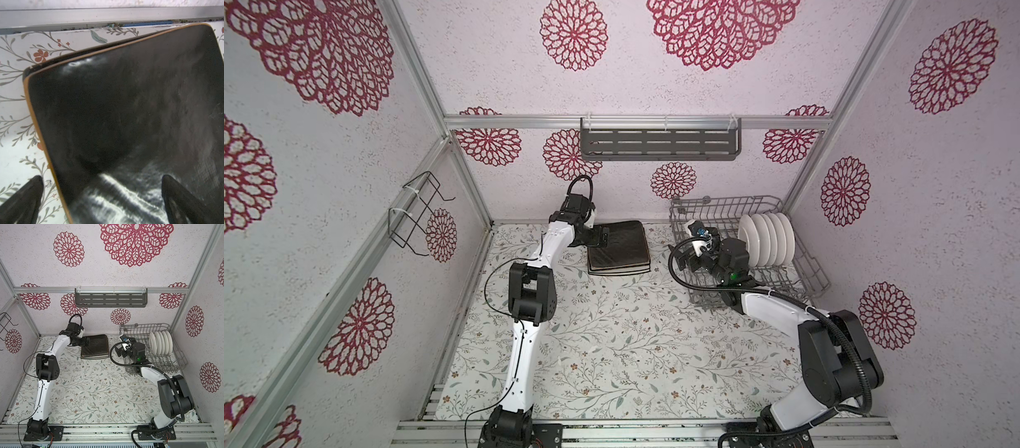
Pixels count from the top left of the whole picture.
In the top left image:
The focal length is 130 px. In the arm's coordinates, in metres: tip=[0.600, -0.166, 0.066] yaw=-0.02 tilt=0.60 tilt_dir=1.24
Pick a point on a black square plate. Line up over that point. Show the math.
Black square plate: at (139, 108)
Going straight down, the gripper lands at: (100, 178)
Gap right in the picture ≈ 0.036 m
Gap up in the picture ≈ 0.055 m
Picture right, in the arm's axes = (cos(yaw), sin(yaw)) = (cos(-0.02), sin(-0.02)) = (1.000, -0.020)
Picture up, in the arm's axes = (-sin(yaw), cos(yaw)) = (0.020, 1.000)
Move = gap right × picture right + gap up × picture up = 0.036 × (1.000, -0.020) + 0.055 × (0.020, 1.000) = (0.037, 0.054) m
Target = tip + move = (0.600, -0.166) + (0.037, 0.054) = (0.637, -0.112) m
Length of the move = √(0.037² + 0.054²) = 0.065 m
Lined up before the move (within 0.02 m)? 0.065 ≥ 0.02, so no
